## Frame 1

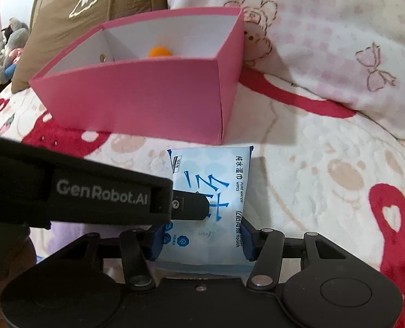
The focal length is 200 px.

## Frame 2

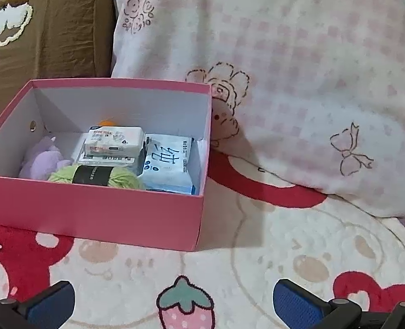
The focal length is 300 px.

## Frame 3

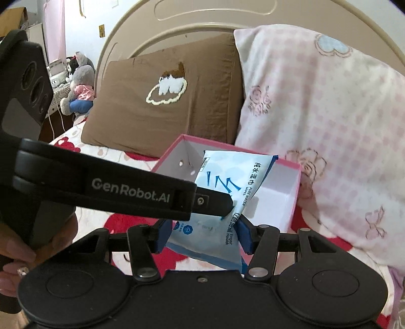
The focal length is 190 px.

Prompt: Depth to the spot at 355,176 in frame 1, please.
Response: 18.0 cm

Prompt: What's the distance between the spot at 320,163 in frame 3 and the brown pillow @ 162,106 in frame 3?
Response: 41.0 cm

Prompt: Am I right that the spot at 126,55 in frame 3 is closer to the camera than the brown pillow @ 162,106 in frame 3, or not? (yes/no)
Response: No

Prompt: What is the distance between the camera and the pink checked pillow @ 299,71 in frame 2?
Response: 41.1 cm

